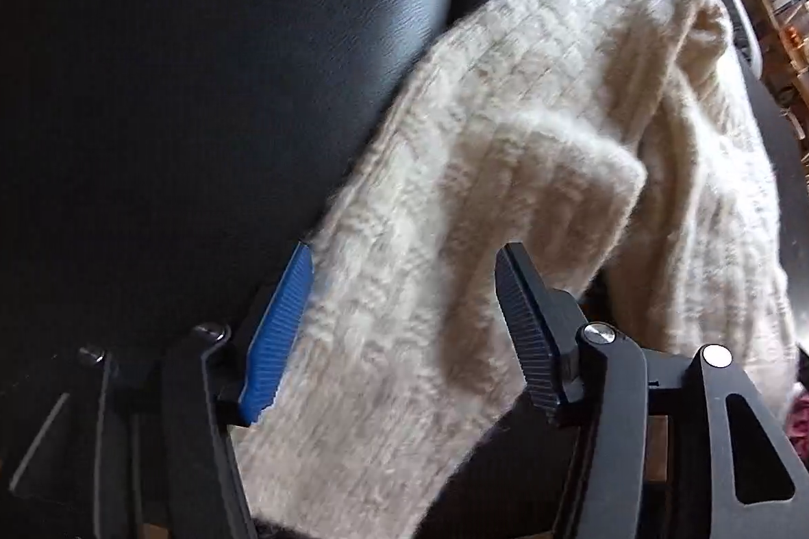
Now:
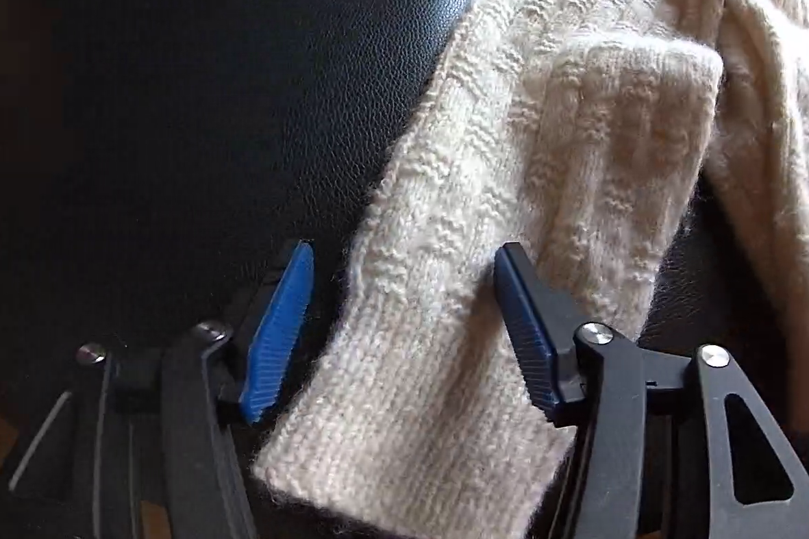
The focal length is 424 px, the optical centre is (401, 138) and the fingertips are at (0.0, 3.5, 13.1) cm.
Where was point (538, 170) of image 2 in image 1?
[461, 237]
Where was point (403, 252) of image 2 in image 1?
[334, 304]
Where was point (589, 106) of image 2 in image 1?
[520, 191]
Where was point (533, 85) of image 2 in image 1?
[471, 151]
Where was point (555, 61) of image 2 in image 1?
[496, 134]
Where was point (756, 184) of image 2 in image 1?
[640, 281]
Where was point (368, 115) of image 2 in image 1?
[310, 157]
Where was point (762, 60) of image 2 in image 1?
[677, 171]
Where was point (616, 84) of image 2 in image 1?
[549, 177]
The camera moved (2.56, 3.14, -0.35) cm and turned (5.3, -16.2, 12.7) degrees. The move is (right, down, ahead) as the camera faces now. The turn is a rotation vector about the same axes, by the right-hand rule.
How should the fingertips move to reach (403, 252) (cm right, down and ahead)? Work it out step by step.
Same point in image 1: (334, 304)
Lens distortion: too large to triangulate
Depth by eye: about 12.2 cm
Right of the camera = (x - centre x) * depth / focal length = (403 - 401) * 12.2 / 424 = 0.1 cm
Down from the camera = (y - centre y) * depth / focal length = (252 - 138) * 12.2 / 424 = 3.3 cm
From the fingertips = (right, down, depth) - fingertips = (0.1, 3.3, 12.2) - (0.0, 3.5, 13.1) = (0.1, -0.2, -0.9) cm
Between the fingers? yes
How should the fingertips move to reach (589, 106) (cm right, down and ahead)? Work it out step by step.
Same point in image 1: (520, 191)
Lens distortion: too large to triangulate
Depth by eye: about 14.3 cm
Right of the camera: about 6.8 cm
Down from the camera: about -1.2 cm
From the fingertips = (right, down, depth) - fingertips = (6.8, -1.2, 14.3) - (0.0, 3.5, 13.1) = (6.8, -4.7, 1.2) cm
Between the fingers? no
